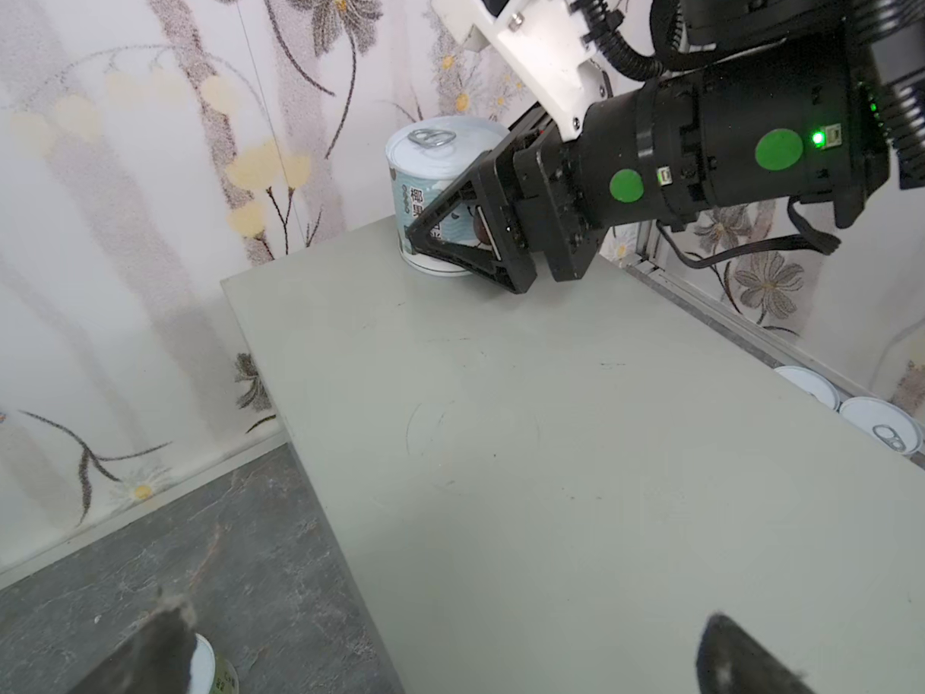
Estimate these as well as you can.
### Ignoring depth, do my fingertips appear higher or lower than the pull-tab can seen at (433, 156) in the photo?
Lower

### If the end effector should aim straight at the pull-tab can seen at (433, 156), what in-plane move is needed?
Left by 0.0cm; up by 4.6cm

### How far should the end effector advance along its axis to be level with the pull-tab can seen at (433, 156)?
About 24.0cm

